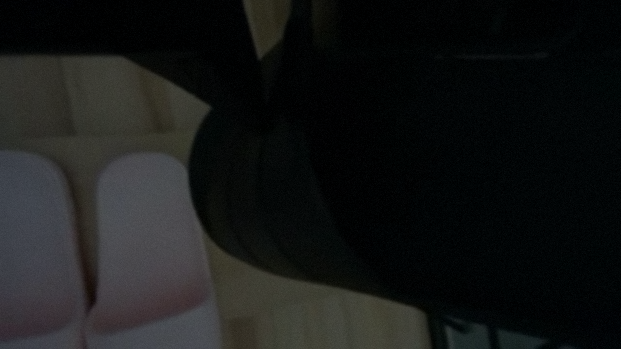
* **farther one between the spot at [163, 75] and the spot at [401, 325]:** the spot at [401, 325]
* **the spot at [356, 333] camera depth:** 423 mm
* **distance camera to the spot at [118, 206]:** 282 mm
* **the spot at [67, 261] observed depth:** 245 mm
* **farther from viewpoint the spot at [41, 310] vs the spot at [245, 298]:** the spot at [245, 298]
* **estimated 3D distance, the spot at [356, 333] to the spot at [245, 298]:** 185 mm
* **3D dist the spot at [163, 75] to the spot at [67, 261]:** 257 mm
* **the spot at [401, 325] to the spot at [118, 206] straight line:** 398 mm
